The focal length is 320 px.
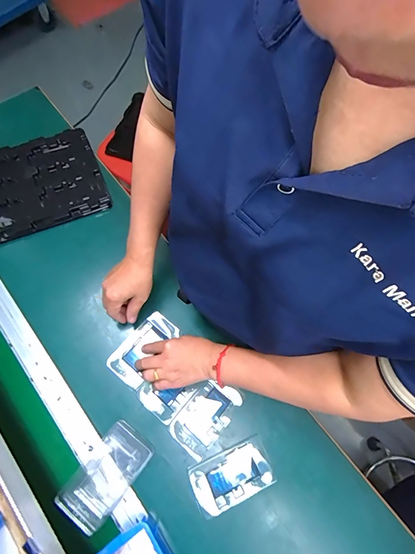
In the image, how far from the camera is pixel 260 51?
194mm

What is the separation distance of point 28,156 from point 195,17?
0.618 metres

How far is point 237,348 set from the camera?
1.564 feet

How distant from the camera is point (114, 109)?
3.659 ft

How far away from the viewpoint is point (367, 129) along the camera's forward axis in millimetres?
182

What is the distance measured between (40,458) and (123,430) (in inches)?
5.48

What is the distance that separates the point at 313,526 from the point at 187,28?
0.638m

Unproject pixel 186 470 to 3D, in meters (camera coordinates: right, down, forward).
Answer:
(-0.033, 0.308, 0.510)

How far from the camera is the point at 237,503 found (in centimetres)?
49.3

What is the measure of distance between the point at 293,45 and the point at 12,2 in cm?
220.2

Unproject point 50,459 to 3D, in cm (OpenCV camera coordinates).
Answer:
(-25.1, 29.1, 51.4)

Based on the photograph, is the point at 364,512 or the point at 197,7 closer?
the point at 197,7

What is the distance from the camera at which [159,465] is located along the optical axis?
51.1 centimetres

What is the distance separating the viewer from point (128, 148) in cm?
104.0

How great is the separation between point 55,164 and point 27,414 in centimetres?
49.5

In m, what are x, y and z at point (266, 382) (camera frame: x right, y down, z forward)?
(0.079, 0.141, 0.427)

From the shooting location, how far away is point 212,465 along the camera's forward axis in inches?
19.99

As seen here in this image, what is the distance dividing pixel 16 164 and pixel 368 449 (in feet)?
4.668

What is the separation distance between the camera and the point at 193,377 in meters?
0.493

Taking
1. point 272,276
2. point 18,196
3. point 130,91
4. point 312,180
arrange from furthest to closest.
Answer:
point 130,91
point 18,196
point 272,276
point 312,180

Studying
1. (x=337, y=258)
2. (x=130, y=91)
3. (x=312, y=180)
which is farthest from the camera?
(x=130, y=91)

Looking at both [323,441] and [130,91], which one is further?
[130,91]

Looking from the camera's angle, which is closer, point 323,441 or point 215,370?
point 215,370
